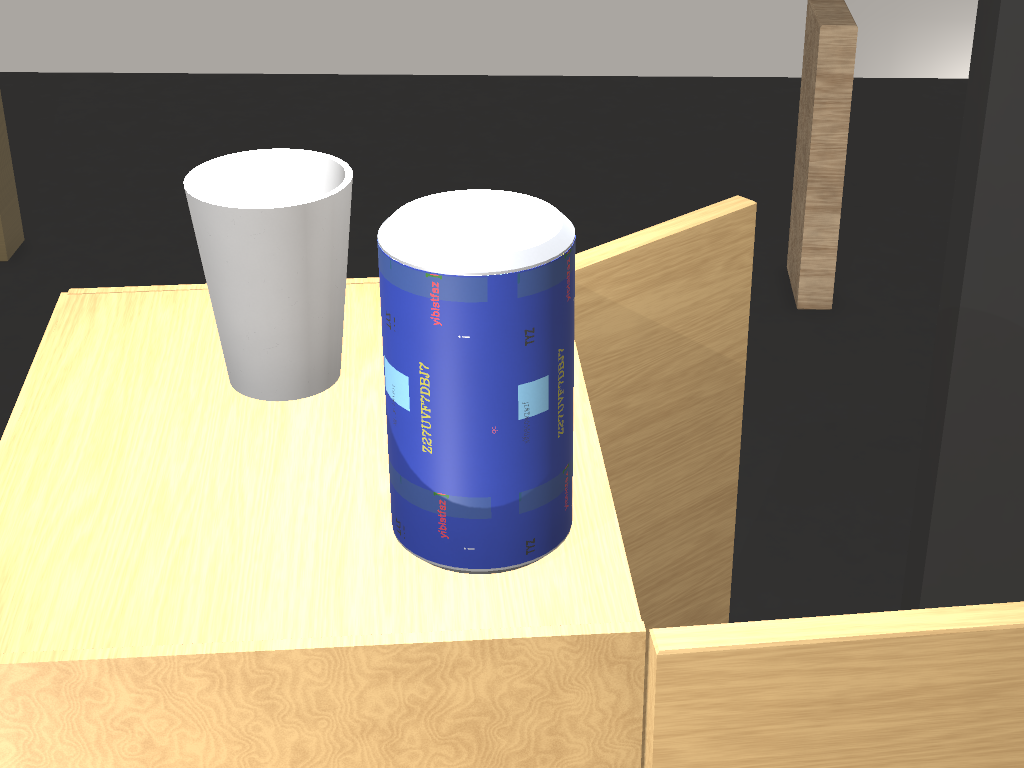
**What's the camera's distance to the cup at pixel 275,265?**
The camera's distance to the cup at pixel 275,265 comes out to 64.9 centimeters.

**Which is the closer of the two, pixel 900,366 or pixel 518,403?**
Of the two, pixel 900,366 and pixel 518,403, the one nearest the camera is pixel 518,403.

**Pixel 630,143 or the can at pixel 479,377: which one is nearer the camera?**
Looking at pixel 630,143 and the can at pixel 479,377, what sits nearer the lens is the can at pixel 479,377.

